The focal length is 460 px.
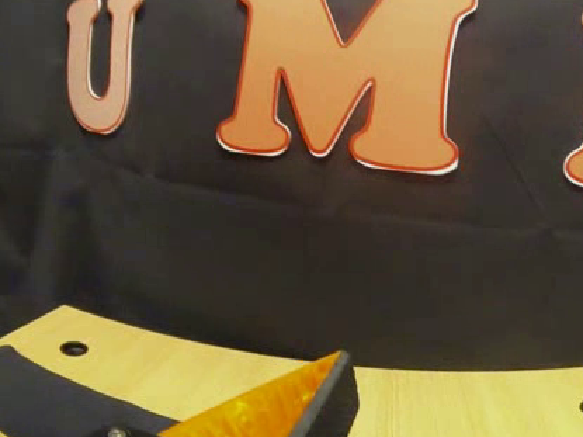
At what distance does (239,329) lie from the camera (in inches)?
29.23

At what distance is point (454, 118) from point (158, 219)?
1.655 feet

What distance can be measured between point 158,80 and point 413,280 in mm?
519

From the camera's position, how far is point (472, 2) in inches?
18.75

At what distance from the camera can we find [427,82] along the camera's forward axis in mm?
524

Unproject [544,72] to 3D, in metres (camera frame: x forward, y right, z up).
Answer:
(0.476, 0.314, 0.213)

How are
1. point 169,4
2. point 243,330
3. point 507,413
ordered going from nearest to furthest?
point 507,413 → point 169,4 → point 243,330

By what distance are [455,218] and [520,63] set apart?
0.251 metres

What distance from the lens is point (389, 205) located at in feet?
1.944

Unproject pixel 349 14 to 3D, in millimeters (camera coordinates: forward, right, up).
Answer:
(534, 60, 300)

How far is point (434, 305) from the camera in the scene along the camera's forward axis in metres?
0.624

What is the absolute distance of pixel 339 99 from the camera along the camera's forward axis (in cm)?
56.6

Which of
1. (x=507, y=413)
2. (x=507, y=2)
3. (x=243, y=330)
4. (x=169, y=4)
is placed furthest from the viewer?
(x=243, y=330)

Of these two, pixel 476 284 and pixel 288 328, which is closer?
pixel 476 284

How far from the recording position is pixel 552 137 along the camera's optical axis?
49.8cm

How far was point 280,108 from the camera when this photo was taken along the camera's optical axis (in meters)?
0.600

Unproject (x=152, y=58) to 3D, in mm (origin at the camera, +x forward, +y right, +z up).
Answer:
(664, -243, 270)

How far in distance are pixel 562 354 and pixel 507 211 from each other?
1.009 ft

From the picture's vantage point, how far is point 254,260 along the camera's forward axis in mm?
689

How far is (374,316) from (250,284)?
0.198 meters

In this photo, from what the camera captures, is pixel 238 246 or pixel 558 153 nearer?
pixel 558 153

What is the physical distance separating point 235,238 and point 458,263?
1.090 ft

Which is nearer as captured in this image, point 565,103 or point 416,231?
point 565,103
